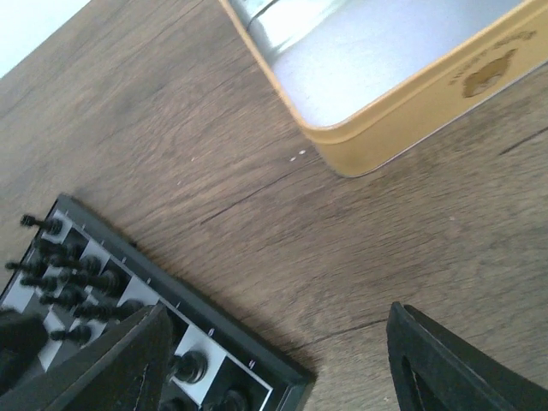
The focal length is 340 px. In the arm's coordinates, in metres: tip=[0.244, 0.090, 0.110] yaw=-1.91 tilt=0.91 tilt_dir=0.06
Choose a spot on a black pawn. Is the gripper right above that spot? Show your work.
Black pawn: at (52, 226)
Going straight down, the gripper lands at: (360, 331)
Offset right in the image ≈ -0.251 m
Offset up in the image ≈ 0.085 m
Image right, in the arm's axes = (cos(yaw), sin(yaw)) = (cos(-1.91), sin(-1.91)) = (-0.333, -0.943)
Image up, in the arm's axes = (-sin(yaw), cos(yaw)) = (0.943, -0.333)
Move = offset right * image right + offset up * image up = -0.251 * (-0.333, -0.943) + 0.085 * (0.943, -0.333) = (0.164, 0.208) m
Target = tip + move = (0.244, 0.090) + (0.164, 0.208) = (0.408, 0.298) m
Distance to move = sqrt(0.164^2 + 0.208^2) = 0.265 m
Lined up (within 0.02 m)? 0.265 >= 0.02, so no
